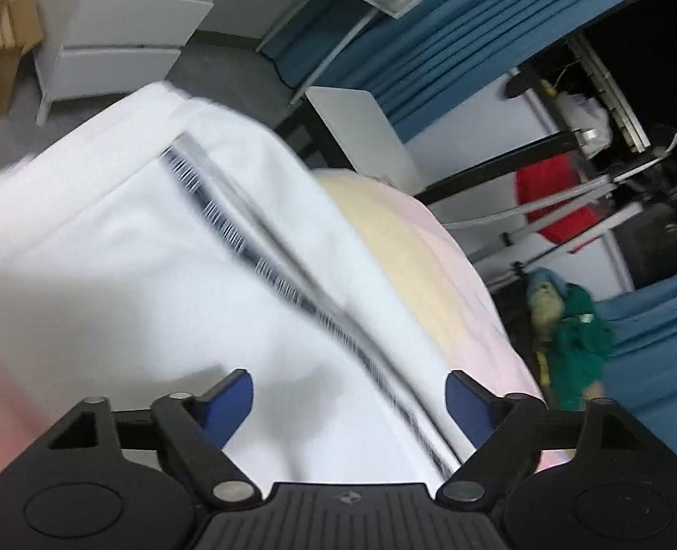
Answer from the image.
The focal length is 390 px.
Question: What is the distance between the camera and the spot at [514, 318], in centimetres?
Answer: about 129.5 cm

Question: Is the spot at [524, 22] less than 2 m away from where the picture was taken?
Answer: yes

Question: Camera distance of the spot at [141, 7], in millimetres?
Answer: about 629 mm

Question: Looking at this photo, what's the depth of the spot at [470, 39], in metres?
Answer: about 1.270 m

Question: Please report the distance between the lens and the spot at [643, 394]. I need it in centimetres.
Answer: about 133.7 cm

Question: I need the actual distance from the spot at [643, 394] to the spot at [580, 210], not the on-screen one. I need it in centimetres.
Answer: about 103.6 cm

